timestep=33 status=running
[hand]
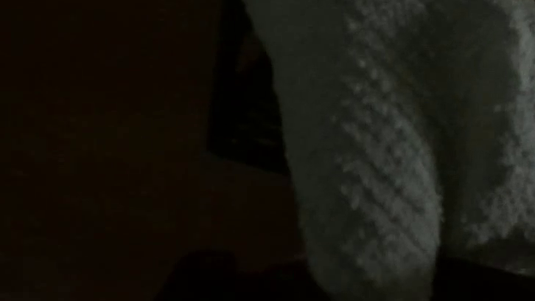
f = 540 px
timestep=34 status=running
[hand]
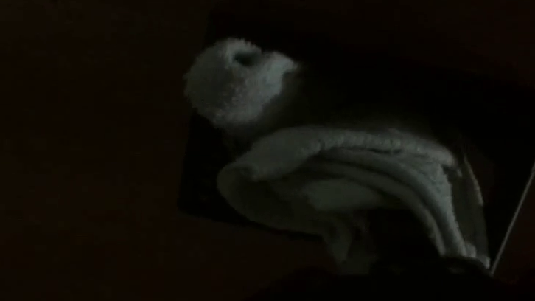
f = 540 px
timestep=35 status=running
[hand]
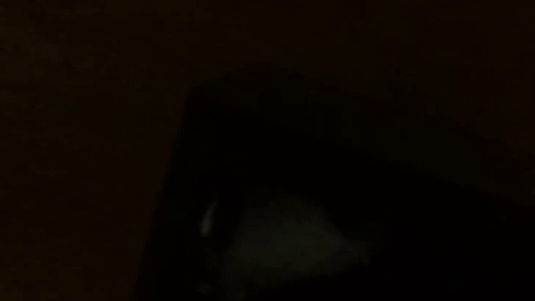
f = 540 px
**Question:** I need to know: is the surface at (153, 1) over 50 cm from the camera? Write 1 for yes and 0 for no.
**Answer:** 0

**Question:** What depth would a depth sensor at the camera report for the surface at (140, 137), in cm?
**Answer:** About 22.4 cm

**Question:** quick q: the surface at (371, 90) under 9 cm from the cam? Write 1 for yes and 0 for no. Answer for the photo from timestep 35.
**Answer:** 0

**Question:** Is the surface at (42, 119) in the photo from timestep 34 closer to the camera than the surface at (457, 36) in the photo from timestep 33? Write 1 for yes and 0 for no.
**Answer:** 0

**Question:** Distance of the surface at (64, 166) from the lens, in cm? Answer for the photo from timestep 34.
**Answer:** About 35.8 cm

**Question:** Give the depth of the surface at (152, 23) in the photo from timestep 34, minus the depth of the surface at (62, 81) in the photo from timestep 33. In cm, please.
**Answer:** -6.4 cm

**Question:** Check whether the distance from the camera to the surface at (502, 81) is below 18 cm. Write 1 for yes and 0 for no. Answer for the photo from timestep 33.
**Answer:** 1

